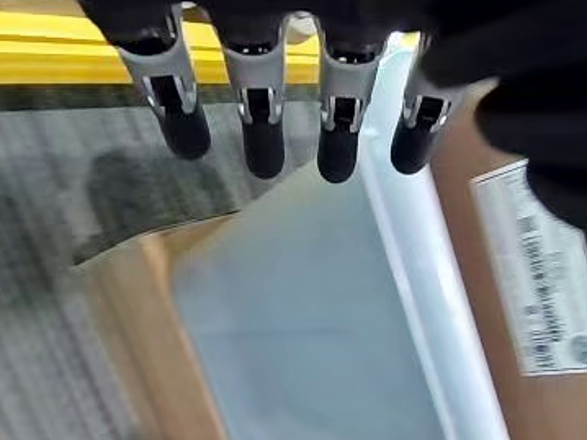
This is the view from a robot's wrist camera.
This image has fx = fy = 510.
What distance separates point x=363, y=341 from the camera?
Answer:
29.0 centimeters.
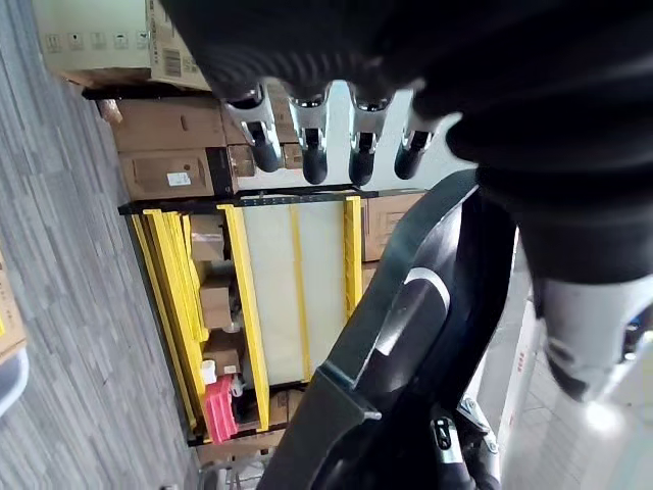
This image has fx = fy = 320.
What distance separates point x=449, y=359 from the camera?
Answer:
21.2 centimeters.
